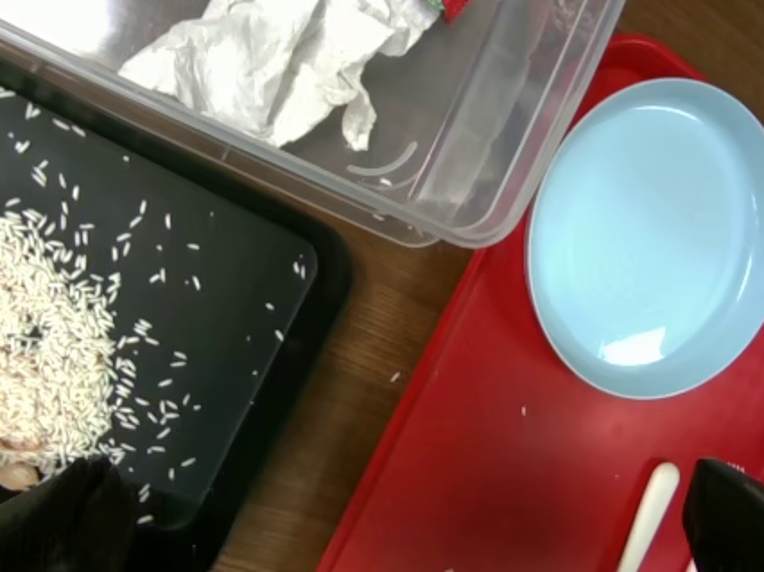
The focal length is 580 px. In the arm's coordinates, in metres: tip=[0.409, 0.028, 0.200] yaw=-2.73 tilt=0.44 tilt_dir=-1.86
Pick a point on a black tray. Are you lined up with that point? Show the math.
Black tray: pixel (269, 264)
Going straight down, the gripper lands at: (285, 300)
Offset right in the image ≈ -0.009 m
Offset up in the image ≈ 0.018 m
Image right, in the arm's axes = (cos(yaw), sin(yaw)) = (cos(-2.73), sin(-2.73)) = (-0.916, -0.400)
Image up, in the arm's axes = (-sin(yaw), cos(yaw)) = (0.400, -0.916)
Move = offset right × image right + offset up × image up = -0.009 × (-0.916, -0.400) + 0.018 × (0.400, -0.916) = (0.015, -0.013) m
New position = tip + move = (0.409, 0.028) + (0.015, -0.013) = (0.424, 0.015) m
Length of the move = √(0.015² + (-0.013)²) = 0.01985 m
Lined up (within 0.02 m)? 0.01985 < 0.02, so yes
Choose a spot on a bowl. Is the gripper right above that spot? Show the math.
Bowl: pixel (660, 221)
Going straight down, the gripper lands at: (285, 300)
Offset right in the image ≈ 0.224 m
Offset up in the image ≈ 0.042 m
Image right, in the arm's axes = (cos(yaw), sin(yaw)) = (cos(-2.73), sin(-2.73)) = (-0.916, -0.400)
Image up, in the arm's axes = (-sin(yaw), cos(yaw)) = (0.400, -0.916)
Move = offset right × image right + offset up × image up = 0.224 × (-0.916, -0.400) + 0.042 × (0.400, -0.916) = (-0.188, -0.128) m
New position = tip + move = (0.409, 0.028) + (-0.188, -0.128) = (0.221, -0.100) m
Length of the move = √((-0.188)² + (-0.128)²) = 0.227 m
Lined up (within 0.02 m)? 0.227 ≥ 0.02, so no
